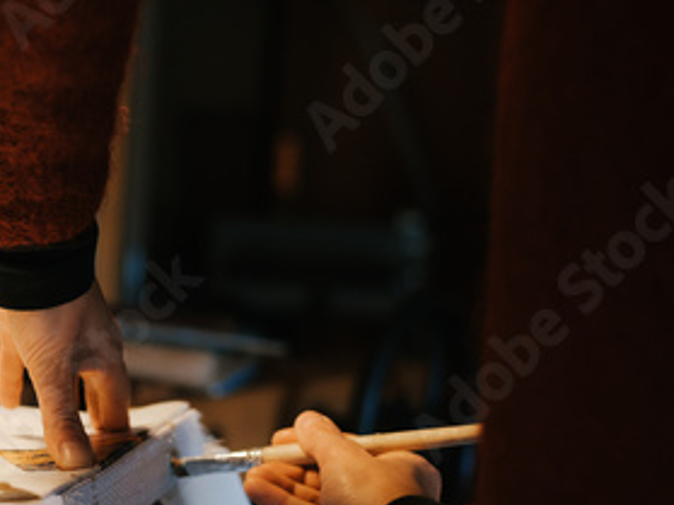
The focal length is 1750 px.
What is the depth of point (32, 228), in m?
1.14
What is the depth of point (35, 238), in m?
1.14
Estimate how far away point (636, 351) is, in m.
0.83
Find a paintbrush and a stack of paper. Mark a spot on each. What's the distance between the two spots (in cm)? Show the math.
Paintbrush: pixel (305, 460), depth ≈ 119.8 cm
Stack of paper: pixel (13, 472), depth ≈ 113.7 cm
Gap across the image ≈ 19.8 cm
Depth gap = 119.8 − 113.7 = 6.1 cm
Total distance = √(gap across the image² + depth gap²) = √(19.8² + 6.1²) = 20.7 cm
